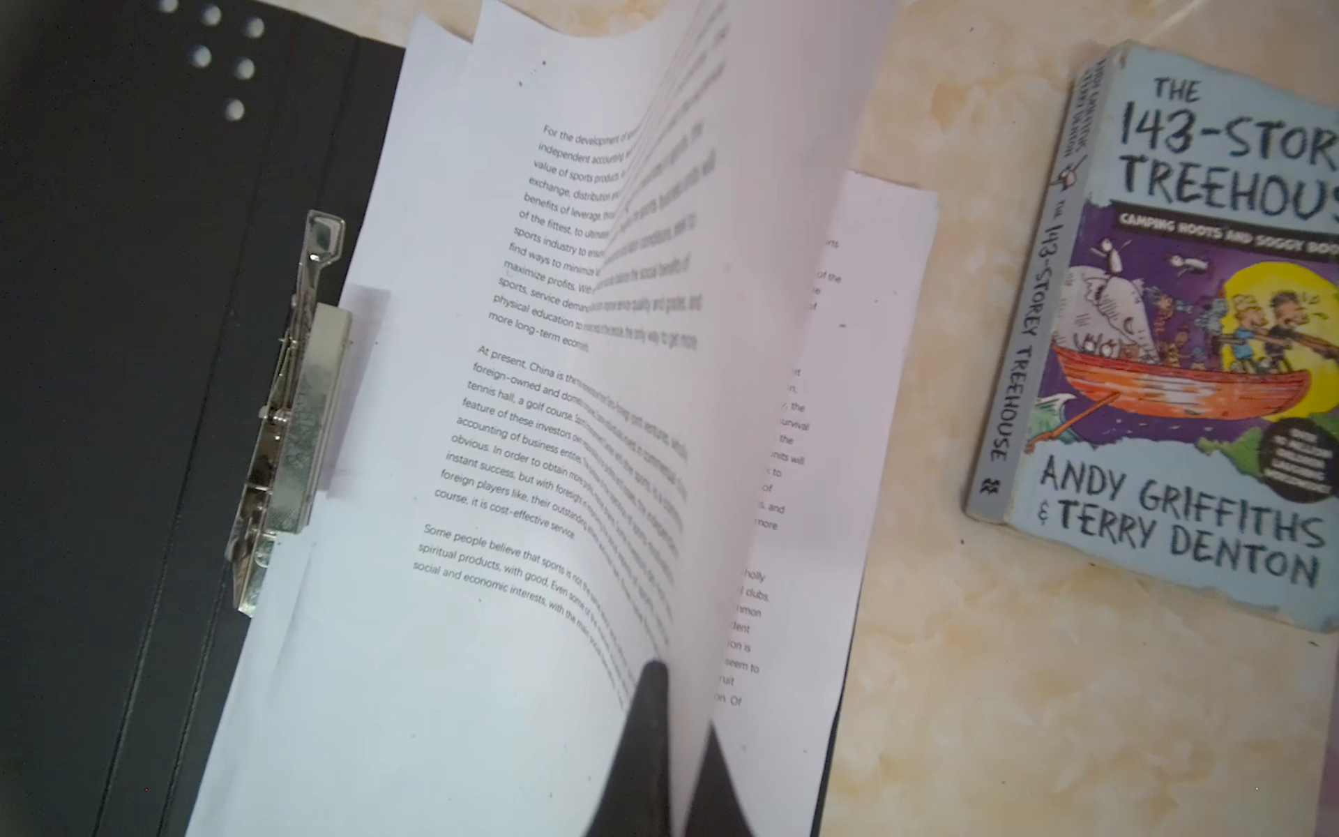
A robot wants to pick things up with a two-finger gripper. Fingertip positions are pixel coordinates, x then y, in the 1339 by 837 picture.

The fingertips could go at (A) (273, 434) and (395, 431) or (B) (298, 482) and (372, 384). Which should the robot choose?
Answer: A

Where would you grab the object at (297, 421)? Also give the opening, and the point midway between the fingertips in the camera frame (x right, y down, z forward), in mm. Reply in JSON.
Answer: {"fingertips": [[268, 433], [399, 430]], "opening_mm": 43, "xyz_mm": [-117, 4, 166]}

